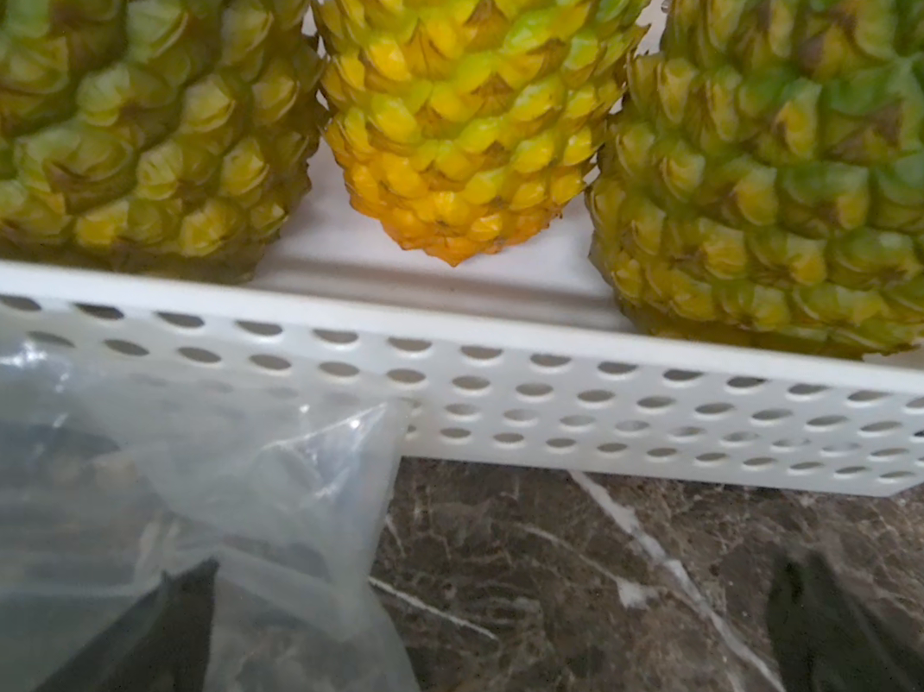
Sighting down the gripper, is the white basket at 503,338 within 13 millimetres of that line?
no
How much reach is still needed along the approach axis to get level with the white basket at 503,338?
2.8 centimetres
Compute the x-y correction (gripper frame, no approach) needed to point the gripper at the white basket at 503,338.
0.1 centimetres to the right, 2.9 centimetres up
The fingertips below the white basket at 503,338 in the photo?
yes
